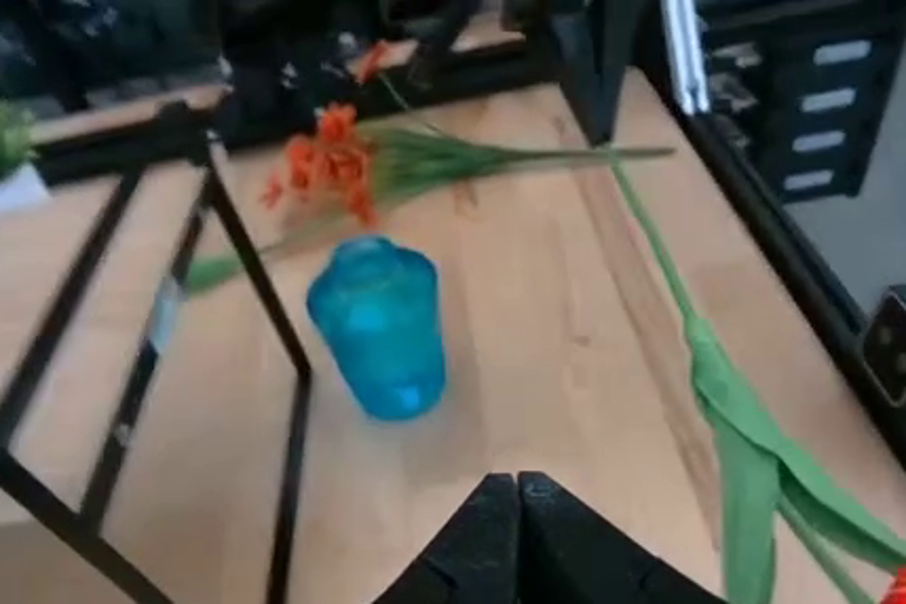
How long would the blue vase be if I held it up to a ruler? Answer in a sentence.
End to end, the blue vase spans about 10.4cm.

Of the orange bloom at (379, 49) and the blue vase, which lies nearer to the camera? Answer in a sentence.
Out of the orange bloom at (379, 49) and the blue vase, closest to the camera is the blue vase.

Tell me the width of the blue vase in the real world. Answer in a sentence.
The true width of the blue vase is 6.2cm.

